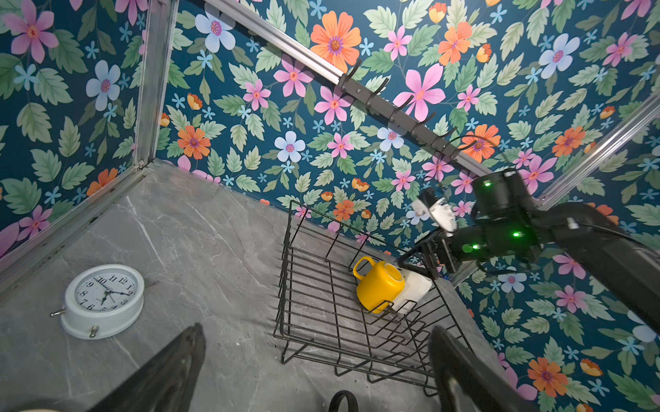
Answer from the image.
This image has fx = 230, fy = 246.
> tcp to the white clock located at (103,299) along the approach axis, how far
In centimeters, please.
around 16.7 cm
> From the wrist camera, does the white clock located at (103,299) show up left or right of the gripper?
left
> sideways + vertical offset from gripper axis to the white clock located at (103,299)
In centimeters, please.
left by 28.3 cm, down by 15.3 cm
